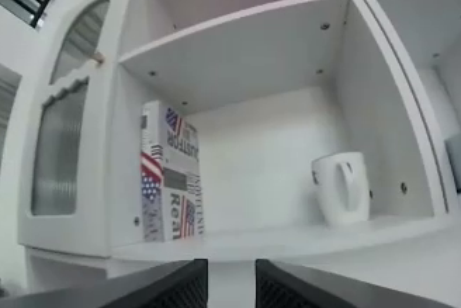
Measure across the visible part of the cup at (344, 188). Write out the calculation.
Real size ≈ 7.2 cm
Edges: (316, 194), (369, 184)
Size in pixels = √((369 - 316)² + (194 - 184)²) = 54 px
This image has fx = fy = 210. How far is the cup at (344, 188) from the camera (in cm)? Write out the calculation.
Depth = focal length × real size / size in pixels = 210 × 7.2 / 54 = 28.0 cm
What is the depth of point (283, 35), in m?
0.328
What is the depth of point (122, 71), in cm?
34.3
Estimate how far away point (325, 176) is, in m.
0.273
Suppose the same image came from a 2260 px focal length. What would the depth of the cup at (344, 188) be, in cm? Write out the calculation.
Depth = focal length × real size / size in pixels = 2260 × 7.2 / 54 = 301.3 cm
